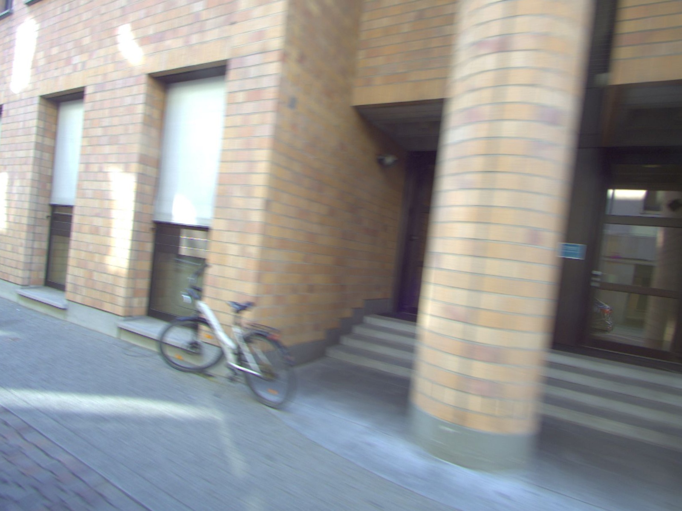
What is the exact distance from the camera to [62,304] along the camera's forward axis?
6238 millimetres

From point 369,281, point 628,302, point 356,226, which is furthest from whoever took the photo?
point 628,302

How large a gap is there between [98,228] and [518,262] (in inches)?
217

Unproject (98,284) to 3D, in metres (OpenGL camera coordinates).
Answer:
(-3.46, -0.39, -5.88)

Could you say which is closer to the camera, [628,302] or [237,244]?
[237,244]

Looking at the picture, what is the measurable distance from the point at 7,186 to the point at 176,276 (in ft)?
14.2

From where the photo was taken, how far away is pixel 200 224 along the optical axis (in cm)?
531

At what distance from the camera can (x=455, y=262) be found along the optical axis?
10.9 ft

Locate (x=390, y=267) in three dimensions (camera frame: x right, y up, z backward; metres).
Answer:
(0.89, -0.21, -7.60)

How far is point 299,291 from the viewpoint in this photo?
203 inches

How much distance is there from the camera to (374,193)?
6.76m

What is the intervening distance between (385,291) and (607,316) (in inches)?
220

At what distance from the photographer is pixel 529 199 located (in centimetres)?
317

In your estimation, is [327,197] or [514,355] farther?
[327,197]

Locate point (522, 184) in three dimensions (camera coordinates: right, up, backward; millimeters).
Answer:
(1337, 501, -3170)

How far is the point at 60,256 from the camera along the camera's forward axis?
24.6 feet

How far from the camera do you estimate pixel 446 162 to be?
3580 millimetres

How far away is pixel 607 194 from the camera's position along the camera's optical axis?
664 centimetres

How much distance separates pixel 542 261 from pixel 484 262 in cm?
44

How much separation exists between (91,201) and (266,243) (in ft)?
10.8

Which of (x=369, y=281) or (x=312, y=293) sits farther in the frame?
(x=369, y=281)

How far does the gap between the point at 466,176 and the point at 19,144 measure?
7.90 m

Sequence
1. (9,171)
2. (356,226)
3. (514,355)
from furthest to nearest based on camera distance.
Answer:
(9,171), (356,226), (514,355)
